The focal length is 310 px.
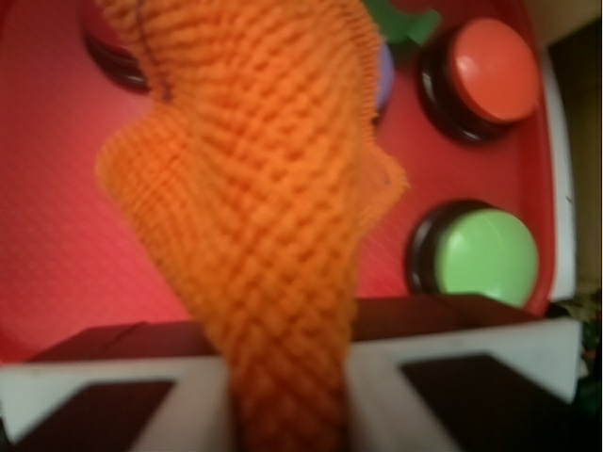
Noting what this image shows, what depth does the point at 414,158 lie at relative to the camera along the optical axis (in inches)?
8.30

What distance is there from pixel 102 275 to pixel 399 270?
191mm

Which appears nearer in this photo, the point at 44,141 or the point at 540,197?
the point at 44,141

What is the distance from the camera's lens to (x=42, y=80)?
0.589ft

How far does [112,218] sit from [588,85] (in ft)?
1.245

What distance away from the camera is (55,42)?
0.591ft

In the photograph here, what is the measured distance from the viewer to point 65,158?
0.596ft

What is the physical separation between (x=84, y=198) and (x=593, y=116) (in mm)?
387

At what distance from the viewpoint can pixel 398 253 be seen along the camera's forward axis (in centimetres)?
20.9

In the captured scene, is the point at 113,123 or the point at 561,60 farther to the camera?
the point at 561,60

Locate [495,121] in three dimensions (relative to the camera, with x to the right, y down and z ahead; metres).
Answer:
(0.134, -0.071, 0.191)

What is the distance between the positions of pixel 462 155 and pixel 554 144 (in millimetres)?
94

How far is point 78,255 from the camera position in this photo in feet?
0.600

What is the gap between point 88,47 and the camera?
7.06 inches

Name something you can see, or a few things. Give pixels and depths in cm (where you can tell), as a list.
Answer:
- cloth (254,235)
- orange button (496,68): 18.4 cm

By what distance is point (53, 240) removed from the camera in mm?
181

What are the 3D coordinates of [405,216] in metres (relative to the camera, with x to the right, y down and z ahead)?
(0.081, -0.010, 0.210)
